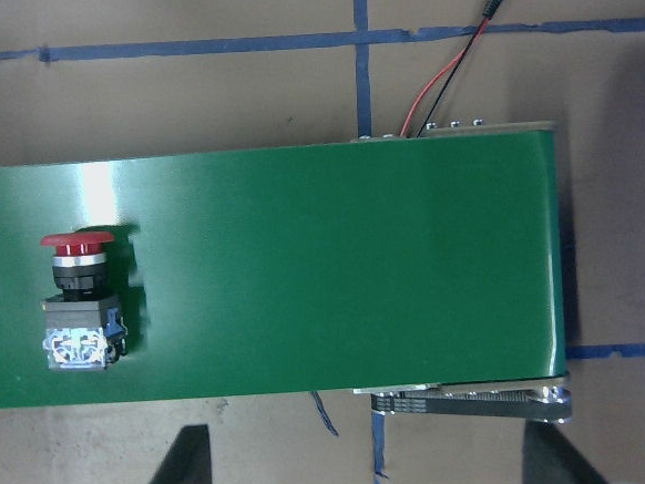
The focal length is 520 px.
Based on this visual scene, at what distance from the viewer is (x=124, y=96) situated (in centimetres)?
38.4

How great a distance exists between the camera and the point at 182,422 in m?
0.393

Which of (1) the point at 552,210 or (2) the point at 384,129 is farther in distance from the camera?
(2) the point at 384,129

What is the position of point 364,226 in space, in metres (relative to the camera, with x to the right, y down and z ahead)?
(0.025, -0.009, 0.315)

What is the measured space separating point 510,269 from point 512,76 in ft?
0.501

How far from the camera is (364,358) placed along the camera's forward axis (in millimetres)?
317

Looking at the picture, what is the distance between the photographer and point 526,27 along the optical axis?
0.374 metres

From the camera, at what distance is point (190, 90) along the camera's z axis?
383 millimetres

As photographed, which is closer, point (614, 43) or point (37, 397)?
point (37, 397)

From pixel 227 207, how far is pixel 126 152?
0.397ft

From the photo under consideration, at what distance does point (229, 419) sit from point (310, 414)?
0.062 m

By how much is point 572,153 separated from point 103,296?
335mm

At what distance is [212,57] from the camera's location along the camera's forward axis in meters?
0.382

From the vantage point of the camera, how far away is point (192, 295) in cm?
32.0

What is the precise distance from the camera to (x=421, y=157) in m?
0.310

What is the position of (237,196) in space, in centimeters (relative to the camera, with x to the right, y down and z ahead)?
(-5.2, -2.8, 31.5)

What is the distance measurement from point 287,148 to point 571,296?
23.7 centimetres

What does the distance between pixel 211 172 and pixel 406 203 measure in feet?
0.393

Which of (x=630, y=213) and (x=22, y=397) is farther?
(x=630, y=213)

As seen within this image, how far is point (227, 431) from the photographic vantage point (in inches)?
15.43

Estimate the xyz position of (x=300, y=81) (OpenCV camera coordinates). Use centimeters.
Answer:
(-1.6, -11.8, 38.1)
